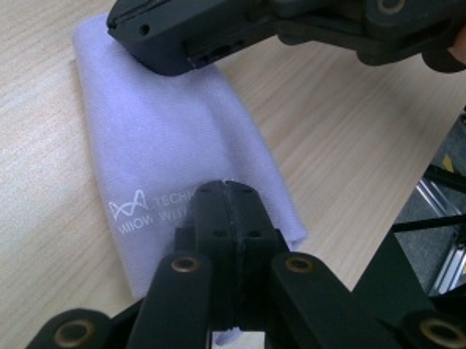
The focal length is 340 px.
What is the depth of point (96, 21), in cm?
9.6
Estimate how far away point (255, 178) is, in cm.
10.1
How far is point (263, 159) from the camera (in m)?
0.101
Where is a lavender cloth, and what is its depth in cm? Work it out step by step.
Pixel: (177, 137)
Endpoints: (95, 164), (250, 116)
Span in pixels = sqrt((250 - 95)^2 + (164 - 116)^2) = 162 px
Actual span ≈ 4.8 cm
Distance from the camera = focal length * actual span / span in pixels = 340 * 4.8 / 162 = 10.1 cm
